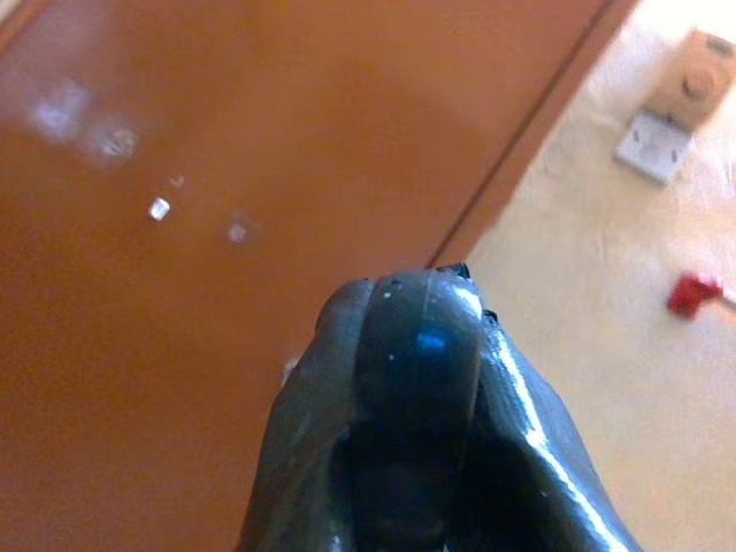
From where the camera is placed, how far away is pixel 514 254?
2.368 feet

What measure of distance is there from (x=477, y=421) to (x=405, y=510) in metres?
0.015

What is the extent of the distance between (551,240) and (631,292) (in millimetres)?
139

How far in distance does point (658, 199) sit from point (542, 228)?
18.5cm

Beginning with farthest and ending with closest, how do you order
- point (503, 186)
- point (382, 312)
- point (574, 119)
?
point (574, 119) → point (503, 186) → point (382, 312)

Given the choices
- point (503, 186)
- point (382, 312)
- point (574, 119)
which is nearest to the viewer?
point (382, 312)

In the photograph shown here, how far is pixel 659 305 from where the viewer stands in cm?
69.3

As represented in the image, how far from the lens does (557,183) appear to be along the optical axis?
738mm

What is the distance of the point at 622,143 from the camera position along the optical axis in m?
0.745

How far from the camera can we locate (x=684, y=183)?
72.6 centimetres

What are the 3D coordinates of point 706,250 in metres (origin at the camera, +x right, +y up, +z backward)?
(0.510, 0.030, -0.707)

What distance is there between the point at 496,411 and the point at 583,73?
74.4 centimetres

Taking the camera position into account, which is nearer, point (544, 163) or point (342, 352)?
point (342, 352)

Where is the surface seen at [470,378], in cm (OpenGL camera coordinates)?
(1.3, -1.4, -6.0)

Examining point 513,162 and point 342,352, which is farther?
point 513,162

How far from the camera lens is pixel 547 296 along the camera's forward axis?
705mm

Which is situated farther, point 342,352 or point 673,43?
point 673,43

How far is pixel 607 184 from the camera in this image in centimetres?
73.2

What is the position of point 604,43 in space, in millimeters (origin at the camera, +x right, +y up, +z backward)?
(340, 329, -677)

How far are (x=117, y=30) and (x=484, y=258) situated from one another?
75.1 cm

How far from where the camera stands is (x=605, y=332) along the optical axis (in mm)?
688

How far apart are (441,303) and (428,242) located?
0.615 meters

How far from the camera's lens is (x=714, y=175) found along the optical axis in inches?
28.62
